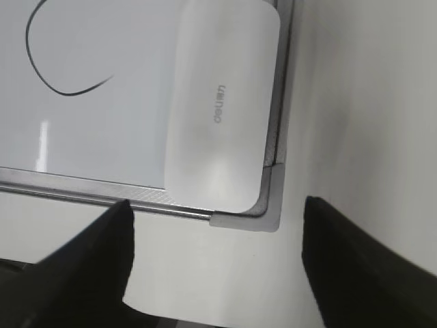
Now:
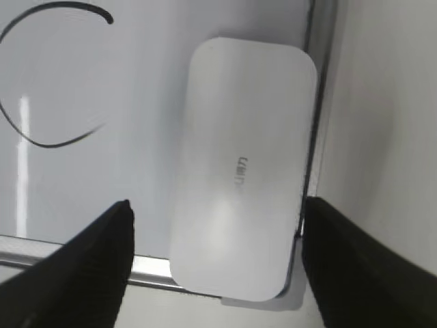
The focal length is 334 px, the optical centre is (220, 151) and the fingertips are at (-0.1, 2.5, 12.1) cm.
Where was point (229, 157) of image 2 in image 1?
[211, 85]
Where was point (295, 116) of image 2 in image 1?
[263, 51]
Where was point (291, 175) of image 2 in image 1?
[261, 100]
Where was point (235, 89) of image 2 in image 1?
[216, 29]
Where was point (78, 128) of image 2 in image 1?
[92, 80]
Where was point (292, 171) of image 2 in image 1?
[261, 96]
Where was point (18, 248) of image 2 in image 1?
[40, 181]
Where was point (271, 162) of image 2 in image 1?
[244, 89]
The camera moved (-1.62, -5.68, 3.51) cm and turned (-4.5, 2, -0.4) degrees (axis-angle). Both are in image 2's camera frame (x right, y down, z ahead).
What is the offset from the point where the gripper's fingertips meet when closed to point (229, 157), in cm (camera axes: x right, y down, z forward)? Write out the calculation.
Same point in image 1: (211, 85)
Lens distortion: small
Corrected for the turn = (211, 85) rotated by (4.5, -2, 0.4) degrees = (200, 57)
Disparity in y = 57 - 157 = -100 px
Pixels from centre = 57 - 151 = -94 px
Depth = (focal length · move down - pixels from centre · move ahead) / disparity = (334 · (-5.68) - (-94) · 3.51) / (-100) = (-1897.12 - (-329.94)) / (-100) = -1567.18 / (-100) = 15.7 cm
Right of the camera = (x - centre x) · depth / focal length = (229 - 220) · 15.7 / 334 = 0.4 cm
Down from the camera = (y - centre y) · depth / focal length = (157 - 151) · 15.7 / 334 = 0.3 cm
Offset = (right, down, depth) - fingertips = (0.4, 0.3, 15.7) - (-0.1, 2.5, 12.1) = (0.5, -2.2, 3.6) cm
Would the fingertips close on that exact spot? no
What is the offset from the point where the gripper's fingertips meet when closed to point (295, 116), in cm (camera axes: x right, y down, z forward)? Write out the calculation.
Same point in image 1: (263, 51)
Lens distortion: small
Corrected for the turn = (263, 51) rotated by (4.5, -2, 0.4) degrees = (253, 22)
Disparity in y = 22 - 116 = -94 px
Pixels from centre = 22 - 151 = -129 px
Depth = (focal length · move down - pixels from centre · move ahead) / disparity = (334 · (-5.68) - (-129) · 3.51) / (-94) = (-1897.12 - (-452.79)) / (-94) = -1444.33 / (-94) = 15.4 cm
Right of the camera = (x - centre x) · depth / focal length = (295 - 220) · 15.4 / 334 = 3.5 cm
Down from the camera = (y - centre y) · depth / focal length = (116 - 151) · 15.4 / 334 = -1.6 cm
Offset = (right, down, depth) - fingertips = (3.5, -1.6, 15.4) - (-0.1, 2.5, 12.1) = (3.6, -4.1, 3.3) cm
Would the fingertips close on that exact spot? no
